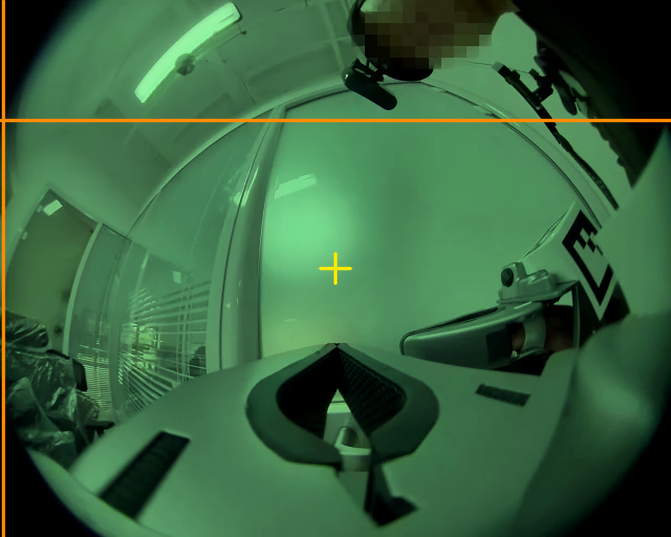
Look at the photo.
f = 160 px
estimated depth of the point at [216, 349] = 0.187 metres
